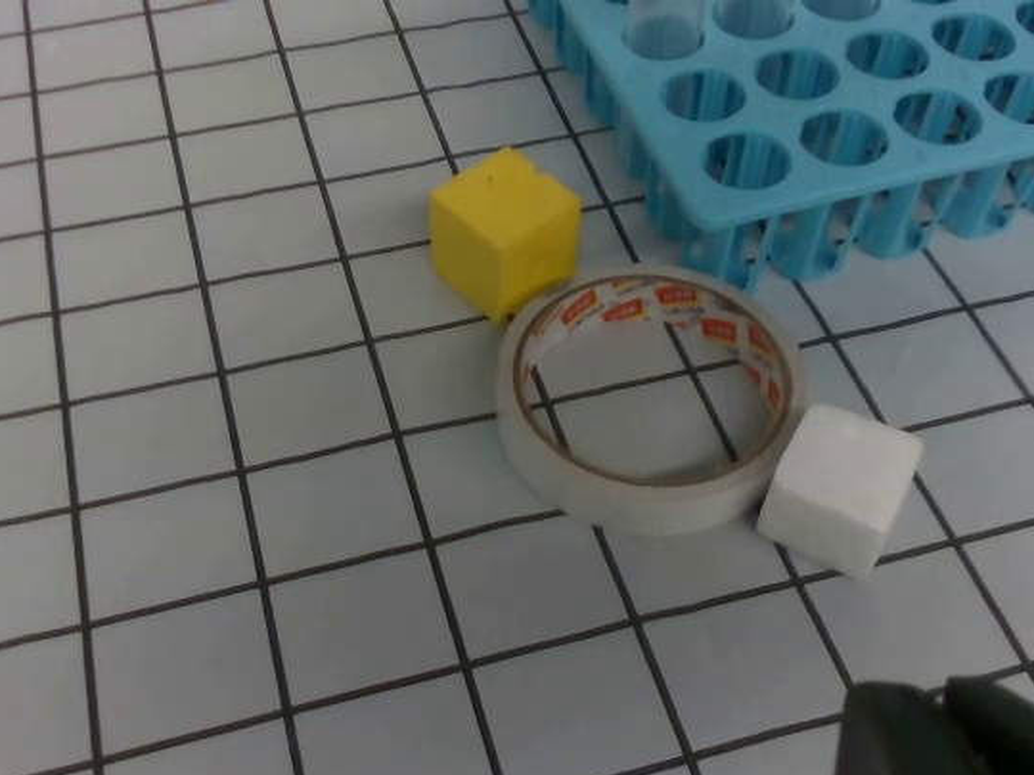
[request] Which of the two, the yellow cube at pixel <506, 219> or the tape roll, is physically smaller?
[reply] the yellow cube
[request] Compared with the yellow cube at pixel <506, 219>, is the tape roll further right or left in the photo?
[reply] right
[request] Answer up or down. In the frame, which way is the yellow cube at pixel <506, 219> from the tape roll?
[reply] up
